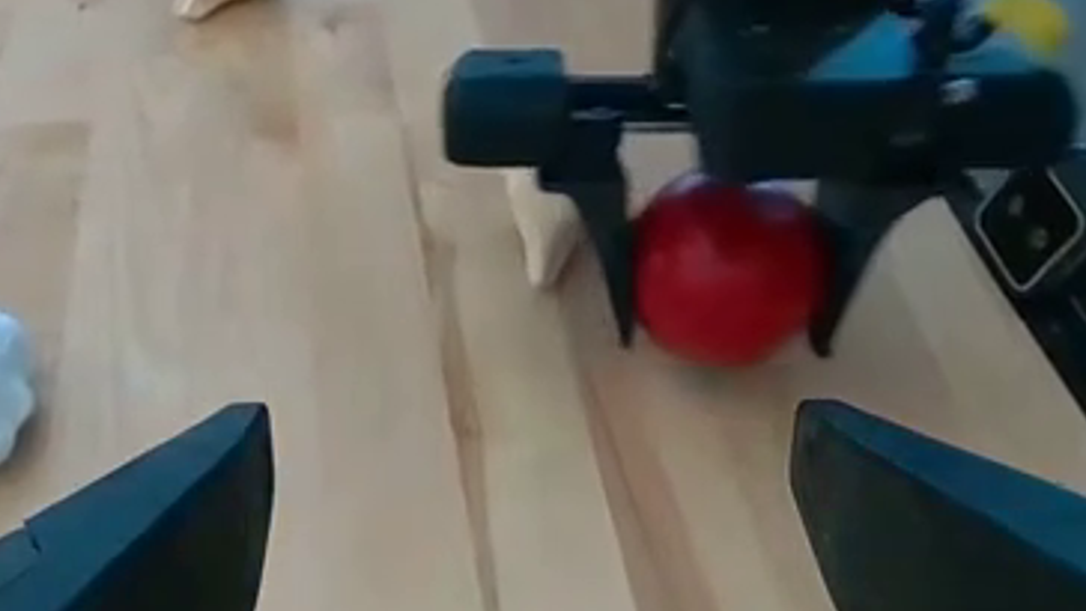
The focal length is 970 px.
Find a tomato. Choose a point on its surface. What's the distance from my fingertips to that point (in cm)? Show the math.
Where the fingertips would meet: pixel (533, 461), depth ≈ 11.0 cm
Tomato: pixel (726, 275), depth ≈ 32.4 cm
Ahead = object depth − fingertip depth = 32.4 − 11.0 = 21.4 cm
Right of the fingertips ≈ 8.5 cm
Down from the fingertips ≈ -2.5 cm
Distance = √(ahead² + right² + down²) = √(21.4² + 8.5² + (-2.5)²) = 23.2 cm
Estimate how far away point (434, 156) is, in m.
0.432
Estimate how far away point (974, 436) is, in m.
0.346
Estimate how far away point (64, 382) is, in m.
0.348
